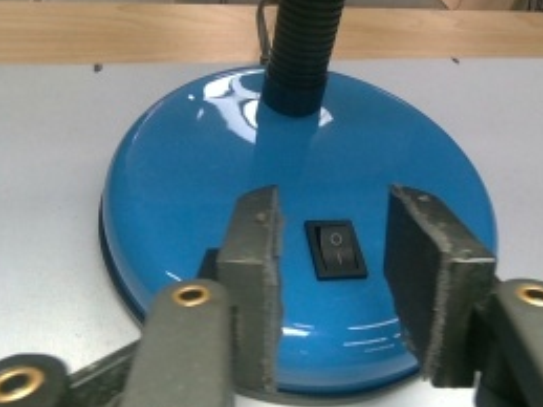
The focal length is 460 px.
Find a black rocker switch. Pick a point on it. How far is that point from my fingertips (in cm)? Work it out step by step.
Where the fingertips would meet: pixel (327, 226), depth ~ 11.2 cm
Black rocker switch: pixel (336, 250), depth ~ 13.5 cm
Ahead = object depth - fingertip depth = 13.5 - 11.2 = 2.3 cm
Right of the fingertips ~ 0.5 cm
Down from the fingertips ~ 0.8 cm
Distance = sqrt(ahead**2 + right**2 + down**2) = sqrt(2.3**2 + 0.5**2 + 0.8**2) = 2.5 cm
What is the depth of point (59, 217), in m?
0.16
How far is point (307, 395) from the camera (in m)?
0.13
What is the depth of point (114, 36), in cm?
27.2
